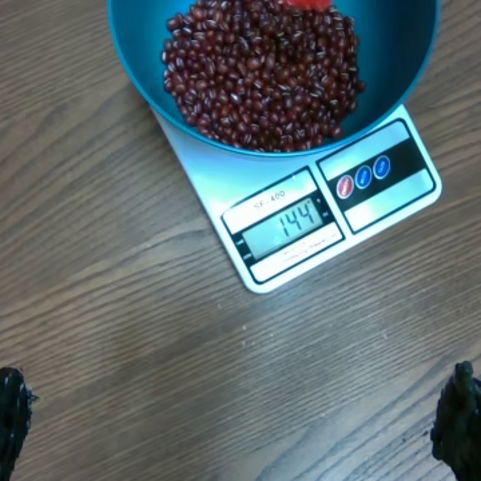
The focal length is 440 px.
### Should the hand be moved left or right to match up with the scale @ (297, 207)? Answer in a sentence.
To line up with the scale @ (297, 207), the gripper must shift right.

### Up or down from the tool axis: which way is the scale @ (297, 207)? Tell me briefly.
It's down in the gripper's frame.

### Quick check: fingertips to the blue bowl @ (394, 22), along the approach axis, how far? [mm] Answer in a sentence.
The forward offset of the blue bowl @ (394, 22) from the gripper's fingertips along the gripper's pointing direction is 215 millimeters.

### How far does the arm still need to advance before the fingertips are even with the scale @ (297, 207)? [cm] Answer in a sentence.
The scale @ (297, 207) lies ahead of the gripper tips, along the gripper axis, by 20.1 centimeters.

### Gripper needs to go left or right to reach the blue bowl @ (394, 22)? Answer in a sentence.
With respect to the fingers, the blue bowl @ (394, 22) is located on the right.

